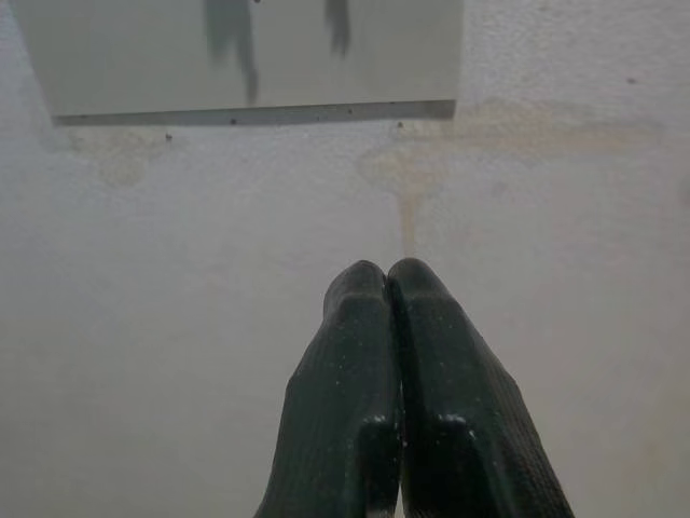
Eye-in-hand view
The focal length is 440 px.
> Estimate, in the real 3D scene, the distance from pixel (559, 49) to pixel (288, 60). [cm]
16.9 centimetres
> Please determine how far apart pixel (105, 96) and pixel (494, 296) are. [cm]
33.2 centimetres
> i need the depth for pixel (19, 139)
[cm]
35.3 centimetres
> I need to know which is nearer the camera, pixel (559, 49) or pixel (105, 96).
Pixel (559, 49)
